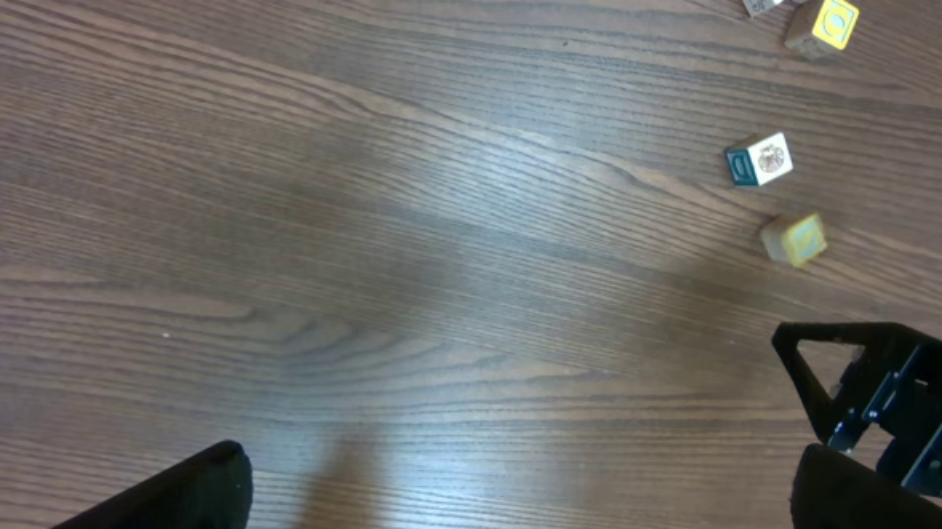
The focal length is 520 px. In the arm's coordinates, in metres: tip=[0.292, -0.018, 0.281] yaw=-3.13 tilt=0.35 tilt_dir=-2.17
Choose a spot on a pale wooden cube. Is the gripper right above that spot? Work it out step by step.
Pale wooden cube: at (816, 34)
Where the gripper would land: (431, 266)
Error right in the picture ≈ 0.271 m
Error up in the picture ≈ 0.167 m
Picture right, in the arm's axes = (cos(yaw), sin(yaw)) = (cos(-3.13), sin(-3.13)) = (-1.000, -0.012)
Picture up, in the arm's axes = (-sin(yaw), cos(yaw)) = (0.012, -1.000)
Move = error right × picture right + error up × picture up = 0.271 × (-1.000, -0.012) + 0.167 × (0.012, -1.000) = (-0.269, -0.170) m
Target = tip + move = (0.292, -0.018) + (-0.269, -0.170) = (0.023, -0.188) m
Length of the move = √((-0.269)² + (-0.170)²) = 0.318 m
Lined up (within 0.02 m)? 0.318 ≥ 0.02, so no
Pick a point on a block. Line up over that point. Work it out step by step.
Block: at (758, 159)
Where the gripper would land: (431, 266)
Error right in the picture ≈ 0.235 m
Error up in the picture ≈ 0.079 m
Picture right, in the arm's axes = (cos(yaw), sin(yaw)) = (cos(-3.13), sin(-3.13)) = (-1.000, -0.012)
Picture up, in the arm's axes = (-sin(yaw), cos(yaw)) = (0.012, -1.000)
Move = error right × picture right + error up × picture up = 0.235 × (-1.000, -0.012) + 0.079 × (0.012, -1.000) = (-0.234, -0.082) m
Target = tip + move = (0.292, -0.018) + (-0.234, -0.082) = (0.058, -0.100) m
Length of the move = √((-0.234)² + (-0.082)²) = 0.248 m
Lined up already (within 0.02 m)? 0.248 ≥ 0.02, so no
